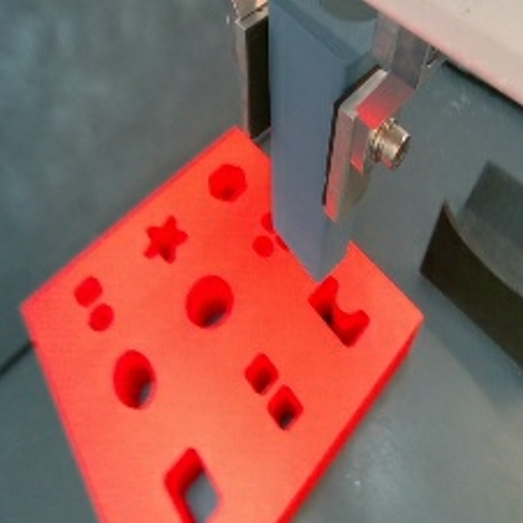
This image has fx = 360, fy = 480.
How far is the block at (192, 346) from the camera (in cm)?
26.4
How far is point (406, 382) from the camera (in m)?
0.298
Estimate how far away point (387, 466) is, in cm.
27.1
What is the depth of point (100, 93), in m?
0.351
